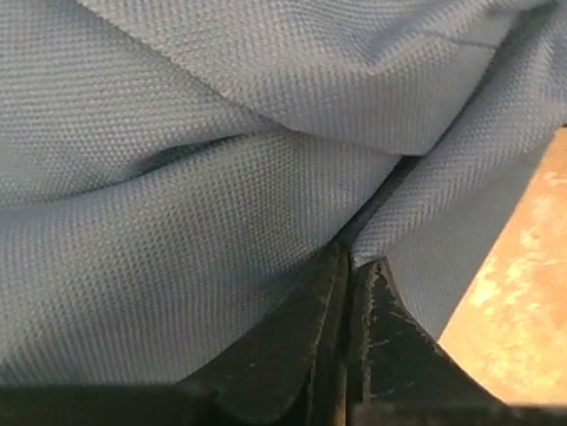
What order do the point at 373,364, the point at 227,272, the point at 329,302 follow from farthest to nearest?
the point at 227,272 > the point at 329,302 > the point at 373,364

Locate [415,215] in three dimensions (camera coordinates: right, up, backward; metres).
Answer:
(0.025, 0.000, -0.124)

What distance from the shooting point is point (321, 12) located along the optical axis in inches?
4.66

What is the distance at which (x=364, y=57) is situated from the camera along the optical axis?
11.8cm

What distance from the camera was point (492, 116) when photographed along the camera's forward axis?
4.70 inches

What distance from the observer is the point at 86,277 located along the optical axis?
0.124m

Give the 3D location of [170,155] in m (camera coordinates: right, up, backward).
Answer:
(-0.021, 0.011, -0.128)

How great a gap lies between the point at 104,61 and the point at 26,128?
0.064 ft

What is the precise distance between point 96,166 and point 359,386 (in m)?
0.072

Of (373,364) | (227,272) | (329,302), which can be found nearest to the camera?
(373,364)

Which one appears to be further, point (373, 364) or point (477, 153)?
point (477, 153)

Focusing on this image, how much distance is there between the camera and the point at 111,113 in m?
0.123

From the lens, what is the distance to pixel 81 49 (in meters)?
0.121

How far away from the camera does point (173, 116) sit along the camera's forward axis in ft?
0.407

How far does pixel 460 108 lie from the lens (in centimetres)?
12.7

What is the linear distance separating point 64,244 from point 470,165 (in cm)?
7.5

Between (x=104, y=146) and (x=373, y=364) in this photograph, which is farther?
(x=104, y=146)

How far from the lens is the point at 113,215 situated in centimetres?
12.4

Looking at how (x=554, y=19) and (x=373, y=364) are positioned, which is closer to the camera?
(x=373, y=364)

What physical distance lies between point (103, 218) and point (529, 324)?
187 millimetres

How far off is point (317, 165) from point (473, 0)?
4.4 centimetres

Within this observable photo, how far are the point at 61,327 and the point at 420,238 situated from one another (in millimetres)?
71

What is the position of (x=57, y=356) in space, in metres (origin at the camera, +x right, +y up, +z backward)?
(-0.040, -0.025, -0.127)
